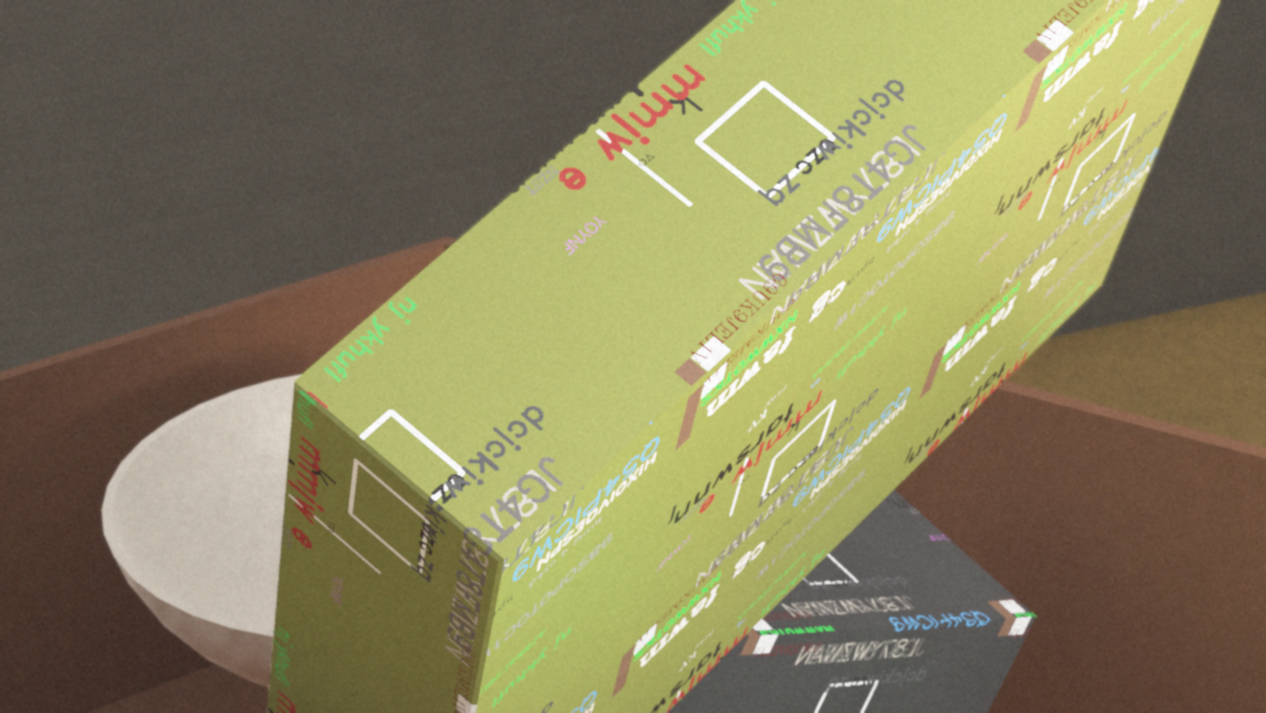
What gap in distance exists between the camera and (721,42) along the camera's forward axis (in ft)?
2.543

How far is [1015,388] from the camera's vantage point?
1.096 meters

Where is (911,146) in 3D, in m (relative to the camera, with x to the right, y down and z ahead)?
(0.057, -0.043, 0.767)

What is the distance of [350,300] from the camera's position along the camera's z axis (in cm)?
124.0

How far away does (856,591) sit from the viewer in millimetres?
1007

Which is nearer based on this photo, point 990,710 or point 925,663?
point 925,663

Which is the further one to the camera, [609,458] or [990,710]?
[990,710]

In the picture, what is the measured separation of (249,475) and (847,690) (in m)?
0.241

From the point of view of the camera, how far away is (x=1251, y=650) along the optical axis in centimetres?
105.1

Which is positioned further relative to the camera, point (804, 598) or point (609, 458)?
point (804, 598)

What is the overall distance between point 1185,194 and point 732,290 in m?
3.228

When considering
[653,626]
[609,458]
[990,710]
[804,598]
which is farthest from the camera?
[990,710]

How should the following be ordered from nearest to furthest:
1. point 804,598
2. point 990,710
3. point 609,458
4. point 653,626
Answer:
point 609,458
point 653,626
point 804,598
point 990,710

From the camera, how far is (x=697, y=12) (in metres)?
3.597

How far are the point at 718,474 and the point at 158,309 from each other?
8.759 ft

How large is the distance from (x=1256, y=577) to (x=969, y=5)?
1.005ft

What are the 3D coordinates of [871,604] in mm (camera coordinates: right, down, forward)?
(64, 66, 1004)

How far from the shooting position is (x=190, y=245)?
11.221 ft

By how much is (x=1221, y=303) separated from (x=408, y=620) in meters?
3.288

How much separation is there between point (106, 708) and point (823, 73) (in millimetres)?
501

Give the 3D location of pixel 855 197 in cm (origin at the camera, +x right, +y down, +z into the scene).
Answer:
(4.5, -3.2, 75.9)

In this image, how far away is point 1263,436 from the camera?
140.54 inches

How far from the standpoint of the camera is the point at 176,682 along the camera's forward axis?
121.5 centimetres
